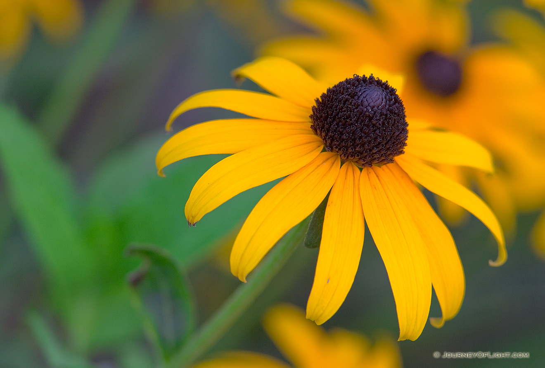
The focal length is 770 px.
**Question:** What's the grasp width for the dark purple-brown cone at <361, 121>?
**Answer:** 1.7 cm

